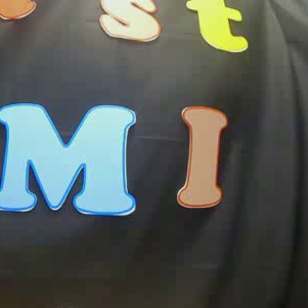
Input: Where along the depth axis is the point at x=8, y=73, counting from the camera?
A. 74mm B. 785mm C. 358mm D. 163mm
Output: B. 785mm
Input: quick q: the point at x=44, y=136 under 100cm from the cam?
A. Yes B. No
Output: A. Yes
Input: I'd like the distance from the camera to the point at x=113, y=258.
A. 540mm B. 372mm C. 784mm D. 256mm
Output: C. 784mm
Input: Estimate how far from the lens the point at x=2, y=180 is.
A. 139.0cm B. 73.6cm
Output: B. 73.6cm
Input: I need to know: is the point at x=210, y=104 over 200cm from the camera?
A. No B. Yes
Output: A. No
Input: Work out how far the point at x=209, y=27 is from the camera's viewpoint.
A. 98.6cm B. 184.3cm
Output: A. 98.6cm
